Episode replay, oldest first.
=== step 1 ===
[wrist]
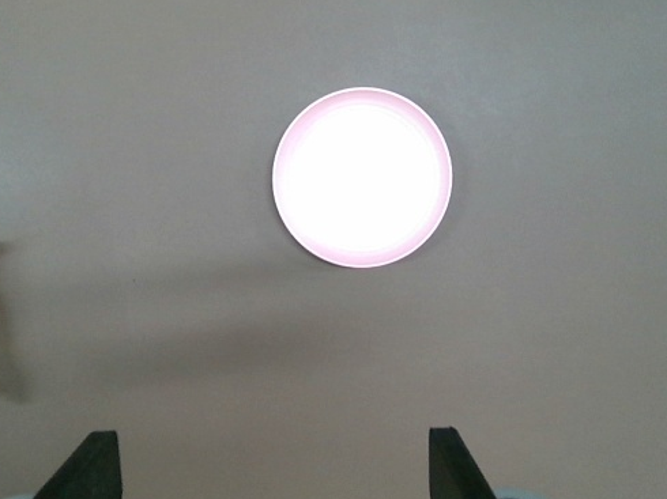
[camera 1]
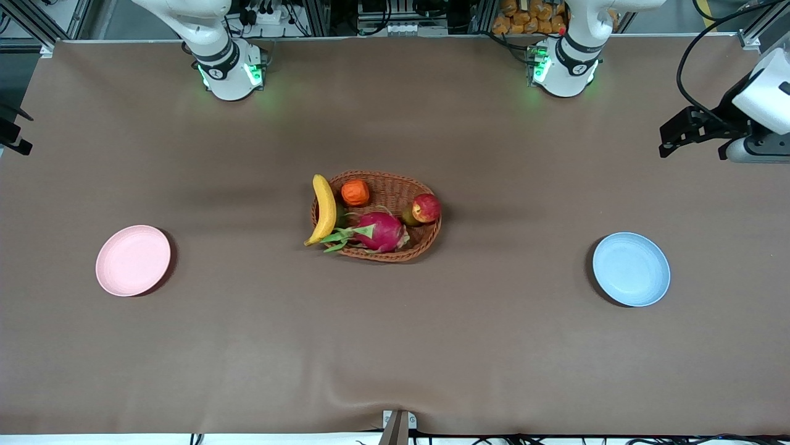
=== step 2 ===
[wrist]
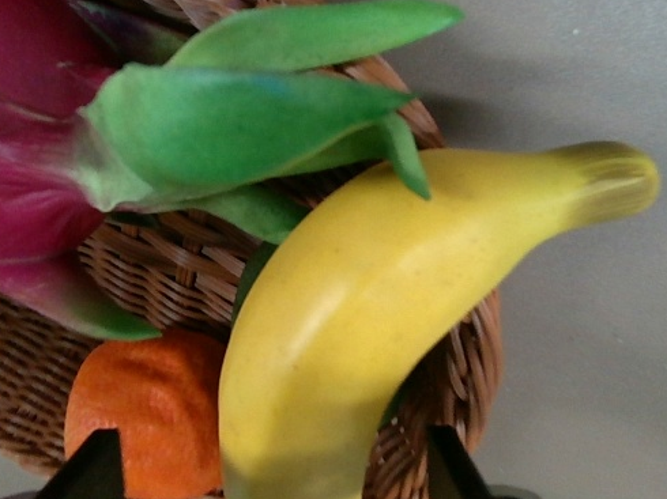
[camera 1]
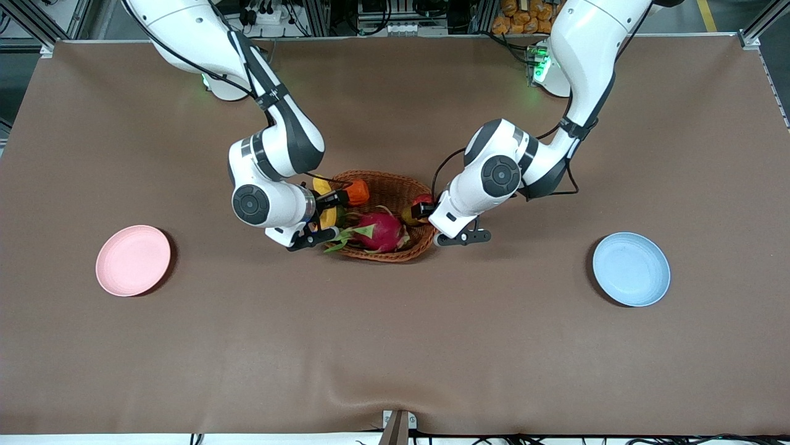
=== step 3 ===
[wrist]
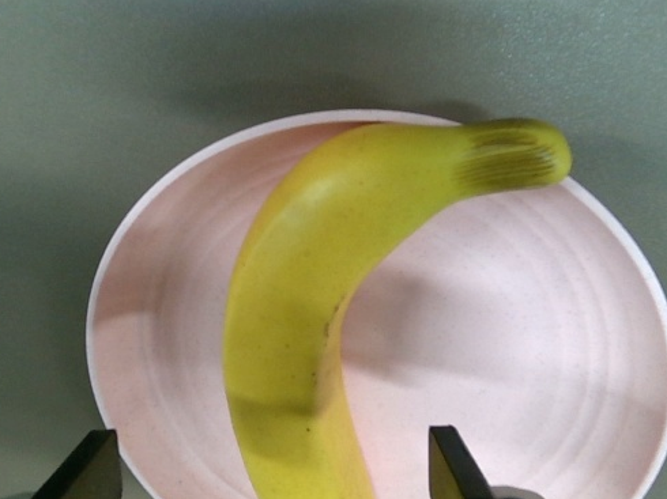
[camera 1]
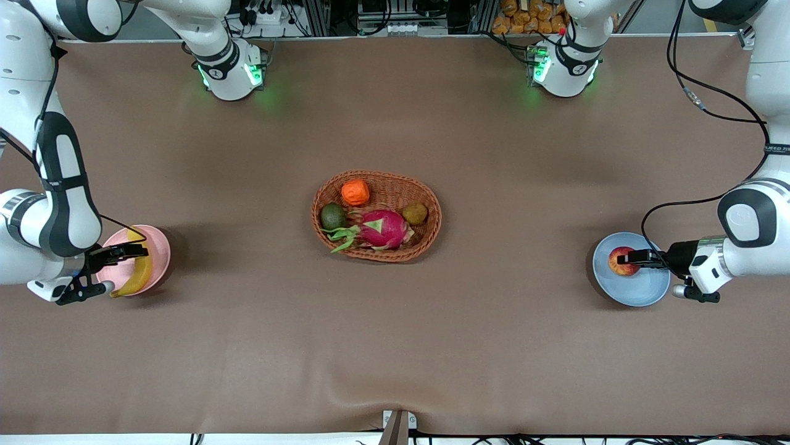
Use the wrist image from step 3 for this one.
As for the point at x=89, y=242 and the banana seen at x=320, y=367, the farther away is the point at x=89, y=242.
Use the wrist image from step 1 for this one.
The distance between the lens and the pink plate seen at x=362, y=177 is 594 mm.
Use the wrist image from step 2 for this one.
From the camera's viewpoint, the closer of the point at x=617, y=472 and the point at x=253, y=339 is the point at x=253, y=339.
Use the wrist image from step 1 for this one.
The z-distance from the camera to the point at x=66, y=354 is 626 mm.
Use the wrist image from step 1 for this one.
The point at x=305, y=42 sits 579 mm from the camera.
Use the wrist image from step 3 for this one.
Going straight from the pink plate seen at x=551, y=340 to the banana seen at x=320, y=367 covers 80 mm.
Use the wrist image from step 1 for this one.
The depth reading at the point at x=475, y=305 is 624 mm.
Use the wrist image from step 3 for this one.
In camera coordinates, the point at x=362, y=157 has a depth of 131 mm.
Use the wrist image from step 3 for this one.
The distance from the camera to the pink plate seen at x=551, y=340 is 179 mm.
